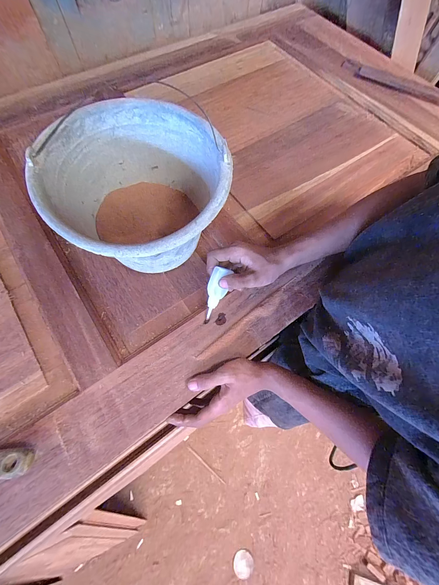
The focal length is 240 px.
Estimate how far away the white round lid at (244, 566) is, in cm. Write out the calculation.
Edge pixels: (243, 549), (243, 580)
True span ≈ 13.4 cm
Span in the image = 580 - 549 = 31 px
Distance from the camera = focal length × true span / span in the image = 240 × 13.4 / 31 = 103.7 cm
